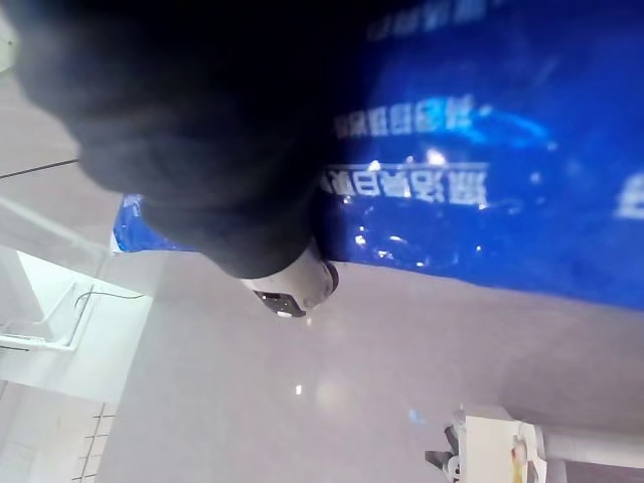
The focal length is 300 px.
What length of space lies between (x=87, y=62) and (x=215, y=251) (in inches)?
2.29

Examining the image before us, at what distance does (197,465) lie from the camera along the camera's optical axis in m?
1.44

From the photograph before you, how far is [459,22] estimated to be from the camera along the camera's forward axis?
0.218 feet

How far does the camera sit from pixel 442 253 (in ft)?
0.31

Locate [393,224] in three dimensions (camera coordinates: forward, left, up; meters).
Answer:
(0.099, -0.026, 0.009)

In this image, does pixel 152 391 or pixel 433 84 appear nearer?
pixel 433 84

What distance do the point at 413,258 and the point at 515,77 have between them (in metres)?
0.05

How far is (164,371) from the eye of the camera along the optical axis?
1643mm

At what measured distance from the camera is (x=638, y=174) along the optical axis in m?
0.06

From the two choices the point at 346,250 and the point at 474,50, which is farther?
the point at 346,250

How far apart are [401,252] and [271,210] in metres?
0.04

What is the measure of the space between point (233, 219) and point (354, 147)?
0.04 m

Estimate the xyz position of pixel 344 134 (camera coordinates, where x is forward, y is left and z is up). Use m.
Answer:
(0.091, -0.009, 0.036)

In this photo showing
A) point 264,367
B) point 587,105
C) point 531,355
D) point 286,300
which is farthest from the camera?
point 264,367

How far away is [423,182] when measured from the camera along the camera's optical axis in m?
0.09

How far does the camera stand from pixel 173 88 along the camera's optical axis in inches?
2.39

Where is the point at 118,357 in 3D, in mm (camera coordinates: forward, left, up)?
(1974, 1282, -694)

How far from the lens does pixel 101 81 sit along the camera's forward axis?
0.07 meters

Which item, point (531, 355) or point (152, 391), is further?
point (152, 391)

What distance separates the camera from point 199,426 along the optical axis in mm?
1478

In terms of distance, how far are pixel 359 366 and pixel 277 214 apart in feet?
4.13

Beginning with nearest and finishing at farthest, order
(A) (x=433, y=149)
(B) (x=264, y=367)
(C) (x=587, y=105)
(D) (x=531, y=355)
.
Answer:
(C) (x=587, y=105)
(A) (x=433, y=149)
(D) (x=531, y=355)
(B) (x=264, y=367)
